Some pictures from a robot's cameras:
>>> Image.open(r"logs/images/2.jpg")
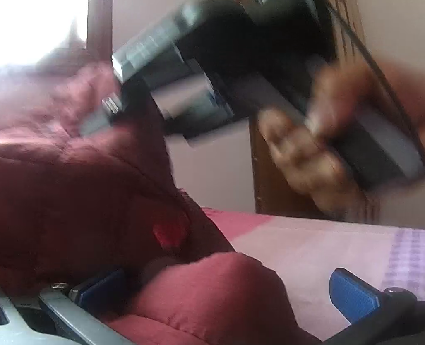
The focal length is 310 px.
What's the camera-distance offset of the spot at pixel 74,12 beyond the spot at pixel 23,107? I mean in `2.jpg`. By about 9.8 cm.
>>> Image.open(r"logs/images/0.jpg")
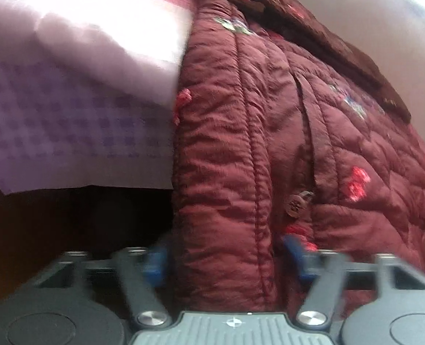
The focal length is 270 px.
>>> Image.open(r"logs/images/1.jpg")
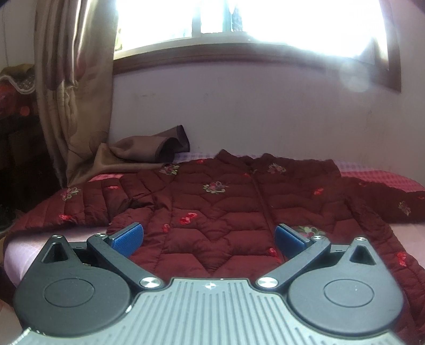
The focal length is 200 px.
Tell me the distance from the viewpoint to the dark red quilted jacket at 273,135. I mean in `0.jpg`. The depth is 17.3 cm.
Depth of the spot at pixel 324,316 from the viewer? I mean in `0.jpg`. Depth: 6.0 cm.
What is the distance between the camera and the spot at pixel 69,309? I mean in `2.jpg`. Depth: 7.8 cm.
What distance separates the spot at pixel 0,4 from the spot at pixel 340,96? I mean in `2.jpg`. Looks like 75.0 cm.
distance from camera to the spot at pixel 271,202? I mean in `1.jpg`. That's 34.9 cm.
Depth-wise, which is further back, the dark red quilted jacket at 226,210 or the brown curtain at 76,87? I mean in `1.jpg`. Looks like the brown curtain.
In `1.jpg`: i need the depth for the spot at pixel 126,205 Approximately 33.0 cm.
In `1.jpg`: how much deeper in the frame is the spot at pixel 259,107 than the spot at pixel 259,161 Something like 11.0 cm.
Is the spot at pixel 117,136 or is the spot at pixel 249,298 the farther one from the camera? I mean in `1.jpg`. The farther one is the spot at pixel 117,136.
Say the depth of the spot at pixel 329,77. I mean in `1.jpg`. It's about 57.4 cm away.
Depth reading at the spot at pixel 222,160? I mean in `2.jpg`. 96.6 cm from the camera.
